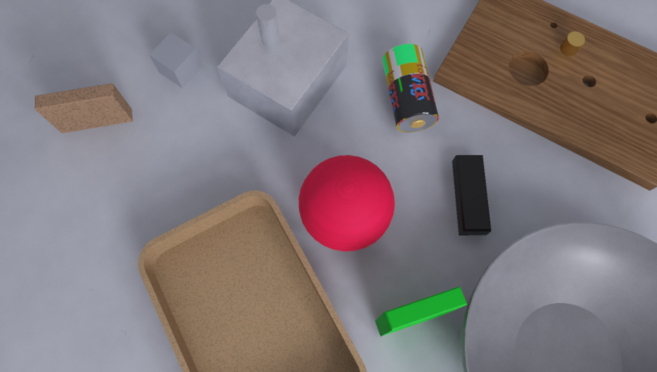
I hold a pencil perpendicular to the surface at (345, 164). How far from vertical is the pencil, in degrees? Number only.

33

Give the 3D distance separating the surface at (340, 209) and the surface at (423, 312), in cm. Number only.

8

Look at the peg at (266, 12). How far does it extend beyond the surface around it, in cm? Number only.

3

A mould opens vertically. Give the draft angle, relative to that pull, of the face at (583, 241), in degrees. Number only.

36

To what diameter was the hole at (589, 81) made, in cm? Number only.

1

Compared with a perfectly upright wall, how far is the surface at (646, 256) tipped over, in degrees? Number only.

20

